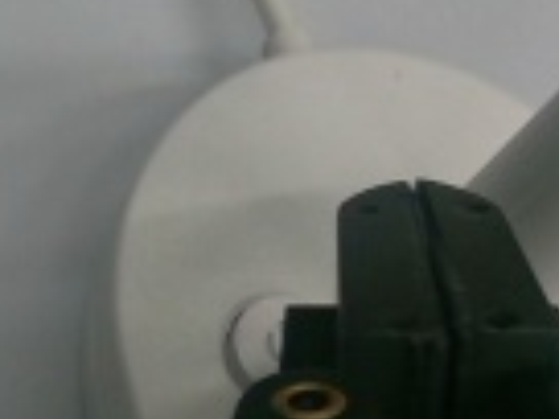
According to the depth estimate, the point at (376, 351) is 7.7 centimeters from the camera.
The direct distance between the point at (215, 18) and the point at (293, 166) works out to 6.3 centimeters.
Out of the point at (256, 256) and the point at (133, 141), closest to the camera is the point at (256, 256).
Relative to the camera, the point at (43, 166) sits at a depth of 16.3 centimeters.
